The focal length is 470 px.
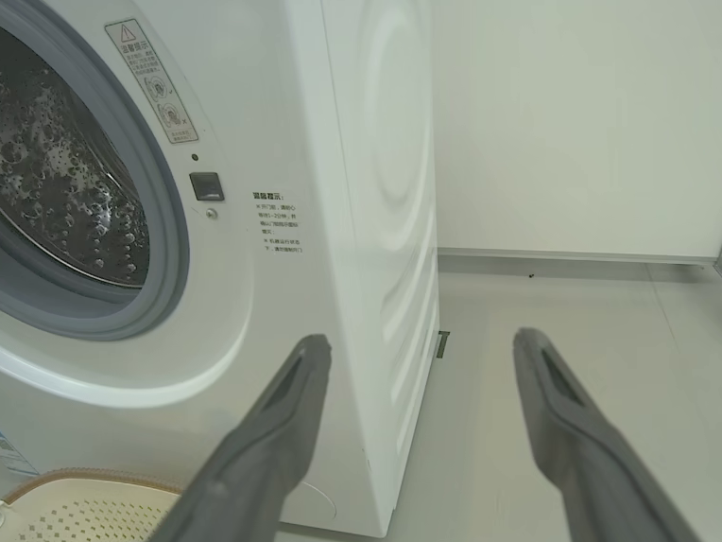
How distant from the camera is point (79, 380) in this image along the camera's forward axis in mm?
548

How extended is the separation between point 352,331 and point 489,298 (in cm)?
64.3

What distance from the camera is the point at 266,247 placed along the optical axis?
13.75 inches

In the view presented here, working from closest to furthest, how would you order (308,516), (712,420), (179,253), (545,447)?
(545,447) → (179,253) → (308,516) → (712,420)

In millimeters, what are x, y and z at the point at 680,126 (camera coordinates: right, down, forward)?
(561, -256, 766)

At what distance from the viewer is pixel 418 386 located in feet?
2.272

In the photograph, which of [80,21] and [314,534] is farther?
[314,534]

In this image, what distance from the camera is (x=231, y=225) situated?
1.207 feet

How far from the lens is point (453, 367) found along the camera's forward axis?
31.74 inches

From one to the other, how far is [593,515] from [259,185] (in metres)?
0.290

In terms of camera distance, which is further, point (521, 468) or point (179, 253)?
point (521, 468)

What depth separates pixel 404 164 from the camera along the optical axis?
0.515 metres

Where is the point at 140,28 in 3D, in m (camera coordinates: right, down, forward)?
(-0.133, -0.147, 0.305)

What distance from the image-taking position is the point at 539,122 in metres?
0.833

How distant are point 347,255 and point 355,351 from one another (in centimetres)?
8.5

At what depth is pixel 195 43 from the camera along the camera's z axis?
0.288 metres

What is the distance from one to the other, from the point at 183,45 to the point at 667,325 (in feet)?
2.908

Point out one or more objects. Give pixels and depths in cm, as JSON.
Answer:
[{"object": "white wheeled partition", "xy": [606, 97], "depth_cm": 78.0}]
